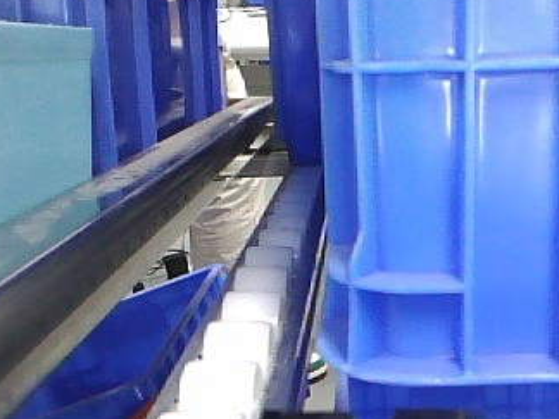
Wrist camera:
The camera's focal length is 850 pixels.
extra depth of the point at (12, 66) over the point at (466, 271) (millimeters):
156
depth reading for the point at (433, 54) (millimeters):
219
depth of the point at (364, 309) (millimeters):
244
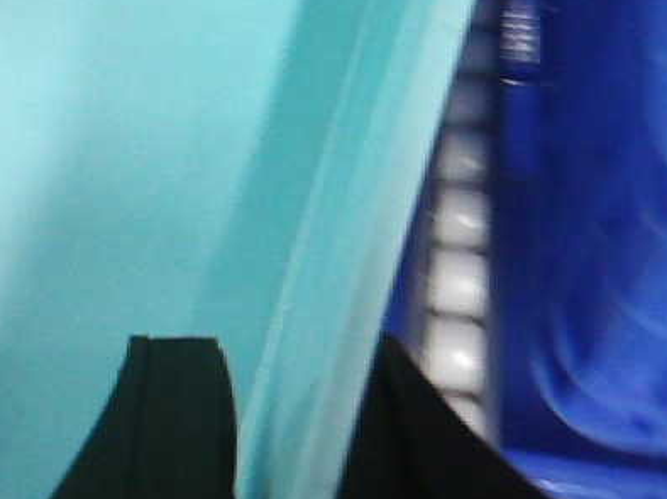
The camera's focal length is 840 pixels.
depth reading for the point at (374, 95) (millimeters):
172
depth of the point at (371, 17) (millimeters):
204
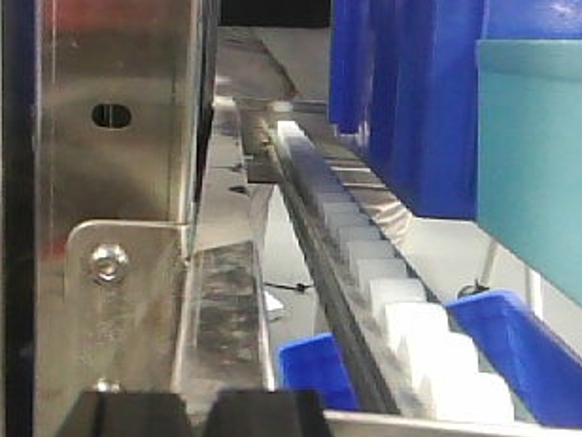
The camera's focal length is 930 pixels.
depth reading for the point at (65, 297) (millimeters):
306
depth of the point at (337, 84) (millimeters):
895
